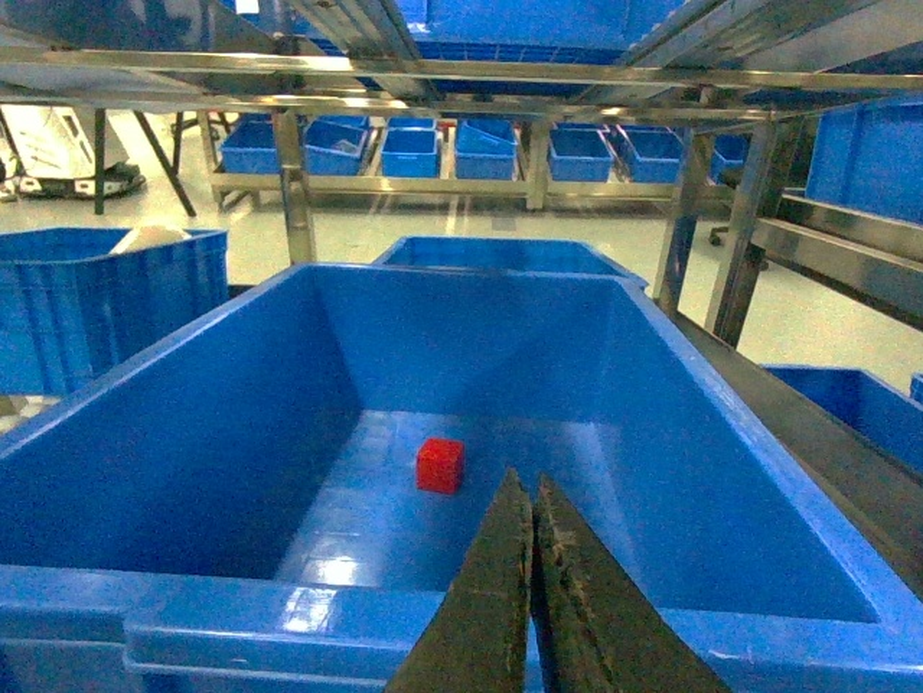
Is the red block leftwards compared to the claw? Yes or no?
yes

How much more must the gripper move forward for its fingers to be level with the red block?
32.2 cm

